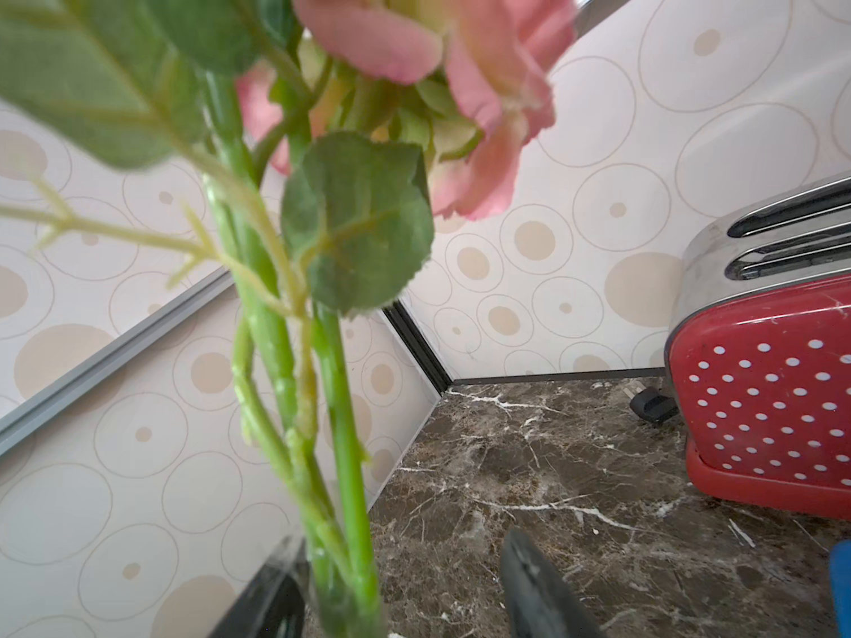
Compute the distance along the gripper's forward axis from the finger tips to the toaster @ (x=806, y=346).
6.0 inches

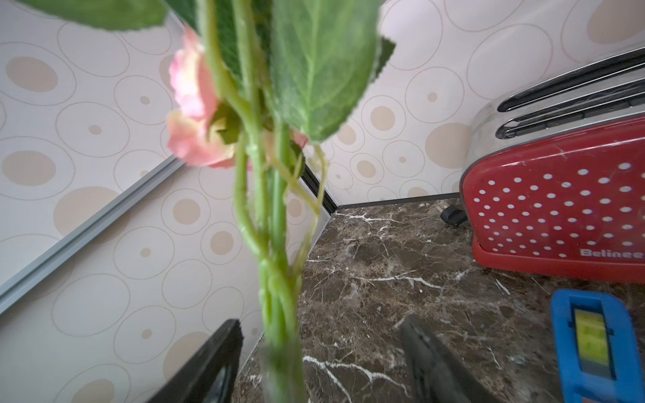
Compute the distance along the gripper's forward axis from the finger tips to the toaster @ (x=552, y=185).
6.2 inches

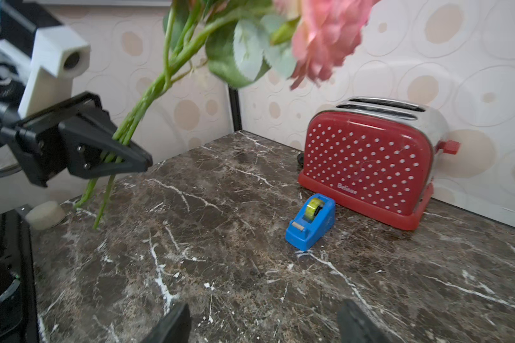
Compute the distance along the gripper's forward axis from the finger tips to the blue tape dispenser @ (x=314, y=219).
11.5 inches

